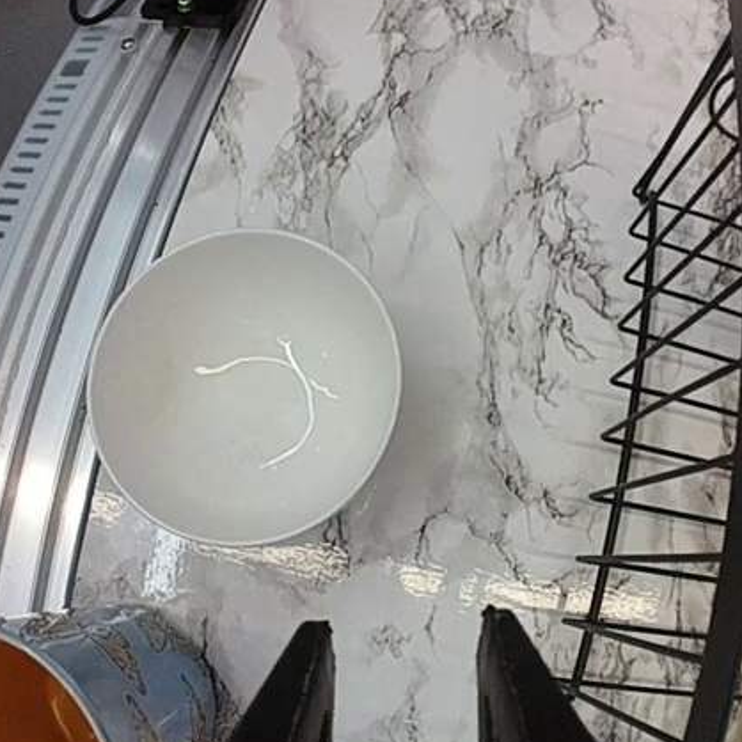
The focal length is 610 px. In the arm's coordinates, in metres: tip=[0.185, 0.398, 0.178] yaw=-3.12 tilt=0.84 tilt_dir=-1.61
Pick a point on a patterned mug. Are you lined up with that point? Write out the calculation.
Patterned mug: at (78, 687)
Going straight down, the gripper lands at: (372, 596)
Gap right in the picture ≈ -0.084 m
Gap up in the picture ≈ -0.026 m
Picture right, in the arm's axes = (cos(yaw), sin(yaw)) = (cos(-3.12), sin(-3.12)) = (-1.000, -0.022)
Picture up, in the arm's axes = (-sin(yaw), cos(yaw)) = (0.022, -1.000)
Move = gap right × picture right + gap up × picture up = -0.084 × (-1.000, -0.022) + (-0.026) × (0.022, -1.000) = (0.083, 0.028) m
Target = tip + move = (0.185, 0.398) + (0.083, 0.028) = (0.268, 0.426) m
Distance to move = √(0.083² + 0.028²) = 0.088 m
Lined up (within 0.02 m)? 0.088 ≥ 0.02, so no
